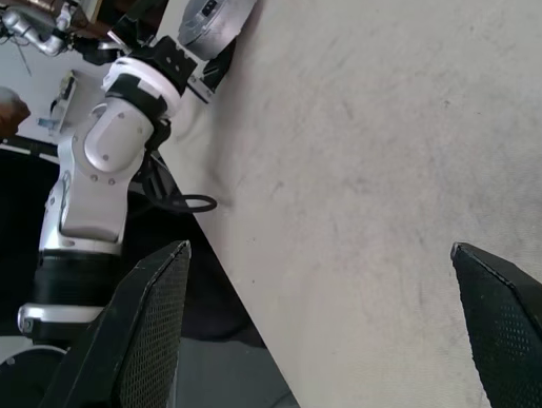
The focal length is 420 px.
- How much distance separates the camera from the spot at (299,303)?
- about 24.1 cm
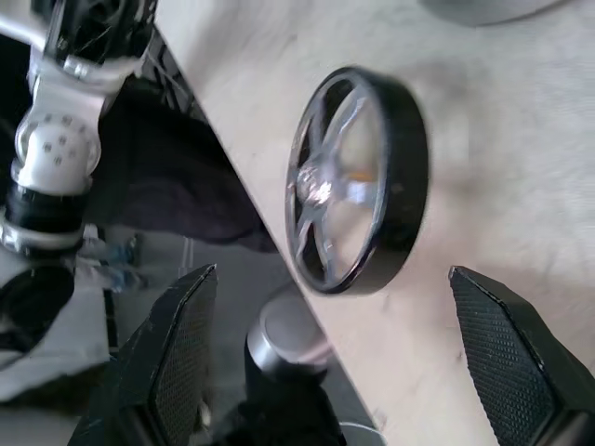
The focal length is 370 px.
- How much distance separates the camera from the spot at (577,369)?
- about 6.5 cm
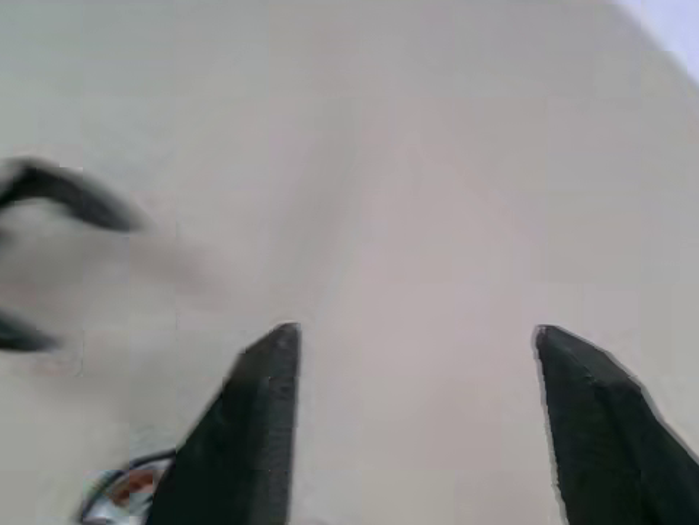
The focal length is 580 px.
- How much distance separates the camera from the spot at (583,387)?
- about 8.0 cm
